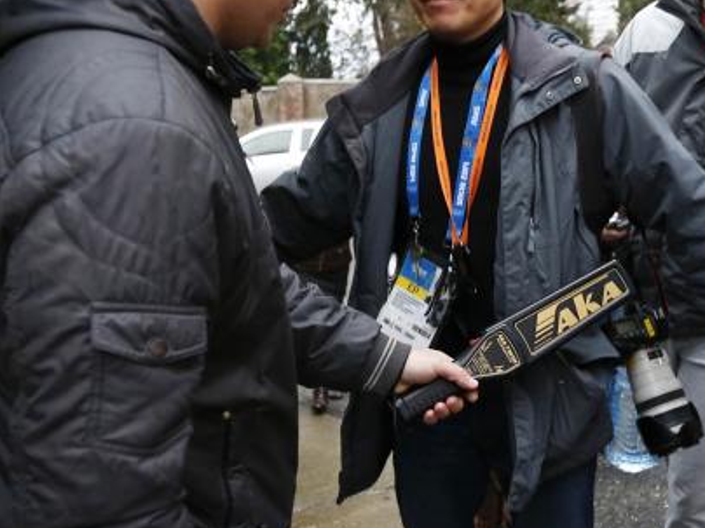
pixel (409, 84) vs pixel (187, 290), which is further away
pixel (409, 84)
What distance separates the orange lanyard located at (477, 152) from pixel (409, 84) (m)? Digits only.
0.17
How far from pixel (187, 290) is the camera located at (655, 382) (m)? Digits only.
0.84
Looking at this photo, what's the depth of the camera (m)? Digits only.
1.74
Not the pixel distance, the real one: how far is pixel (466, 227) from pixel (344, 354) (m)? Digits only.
0.26
